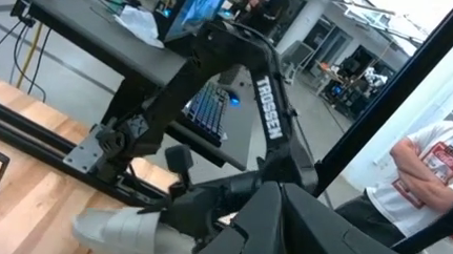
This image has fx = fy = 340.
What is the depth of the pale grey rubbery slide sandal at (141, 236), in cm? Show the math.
Physical size ≈ 19.1 cm
Opposite edges: (74, 218), (190, 250)
Apparent size = √((190 − 74)² + (250 − 218)²) = 120 px
Distance from the camera = focal length × physical size ÷ apparent size = 340 × 19.1 ÷ 120 = 54.1 cm
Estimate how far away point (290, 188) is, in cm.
10.0
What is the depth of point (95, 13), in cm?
102.2
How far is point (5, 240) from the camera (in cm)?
49.0
